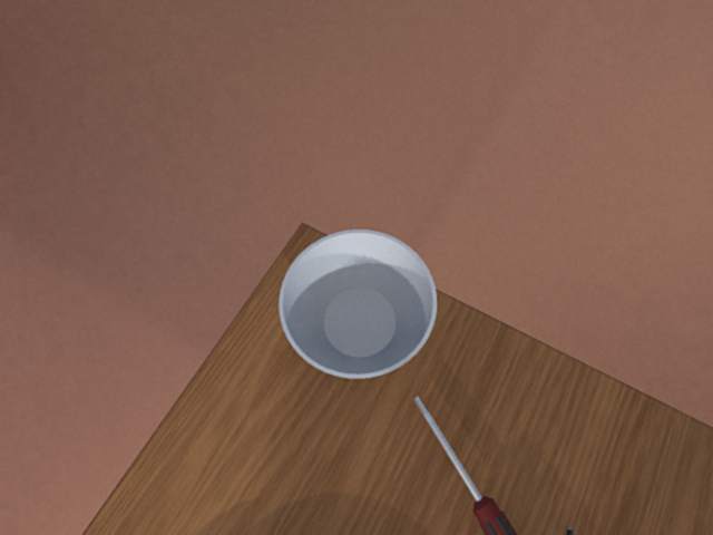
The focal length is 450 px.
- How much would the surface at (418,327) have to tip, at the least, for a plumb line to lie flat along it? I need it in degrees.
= 23
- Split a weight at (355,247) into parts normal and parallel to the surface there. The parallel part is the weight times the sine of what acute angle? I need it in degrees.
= 68
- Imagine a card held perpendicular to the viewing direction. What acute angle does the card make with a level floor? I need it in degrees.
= 24
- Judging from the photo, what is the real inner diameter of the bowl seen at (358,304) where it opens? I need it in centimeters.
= 8.3
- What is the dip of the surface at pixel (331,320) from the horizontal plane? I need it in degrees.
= 0
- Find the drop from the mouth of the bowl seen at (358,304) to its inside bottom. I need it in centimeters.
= 4.2
